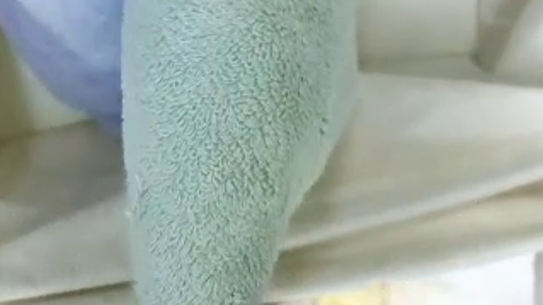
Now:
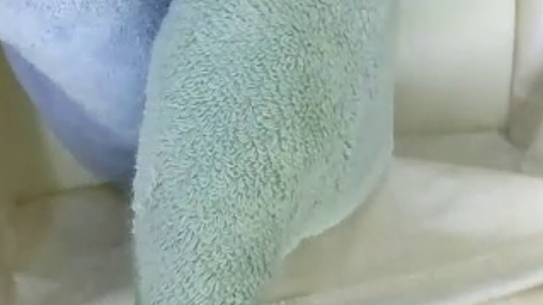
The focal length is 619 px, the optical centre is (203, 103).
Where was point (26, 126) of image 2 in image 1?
[3, 67]
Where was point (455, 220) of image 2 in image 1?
[425, 128]
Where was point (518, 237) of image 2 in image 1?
[489, 143]
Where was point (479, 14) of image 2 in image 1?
out of view
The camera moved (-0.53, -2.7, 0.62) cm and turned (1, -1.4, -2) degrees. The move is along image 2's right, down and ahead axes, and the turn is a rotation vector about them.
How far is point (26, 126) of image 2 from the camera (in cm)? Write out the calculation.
Match in image 1: (3, 67)
Lens distortion: too large to triangulate
Depth ~ 29.2 cm
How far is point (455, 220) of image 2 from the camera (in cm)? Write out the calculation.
Match in image 1: (425, 128)
Lens distortion: too large to triangulate
Depth ~ 21.2 cm
